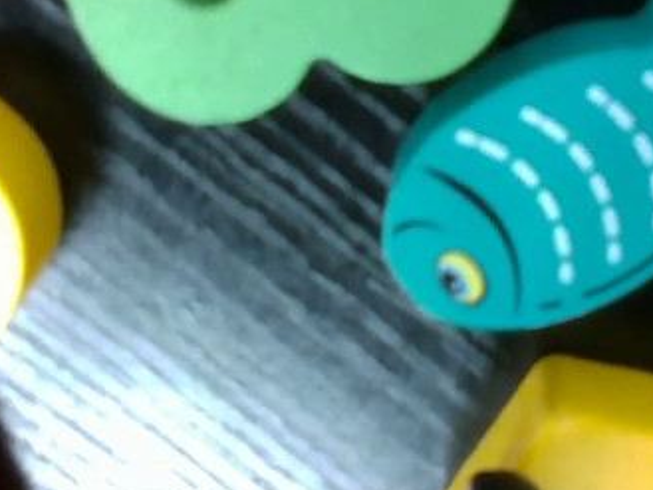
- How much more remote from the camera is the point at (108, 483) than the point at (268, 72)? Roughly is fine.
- 31 millimeters behind.
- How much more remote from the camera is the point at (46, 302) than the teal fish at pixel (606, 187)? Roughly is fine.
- 22 millimeters behind.
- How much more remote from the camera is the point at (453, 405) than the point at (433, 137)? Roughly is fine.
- 22 millimeters behind.
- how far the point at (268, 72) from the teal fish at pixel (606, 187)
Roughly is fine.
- approx 28 millimeters
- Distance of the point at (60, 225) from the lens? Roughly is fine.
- Roughly 113 millimeters.
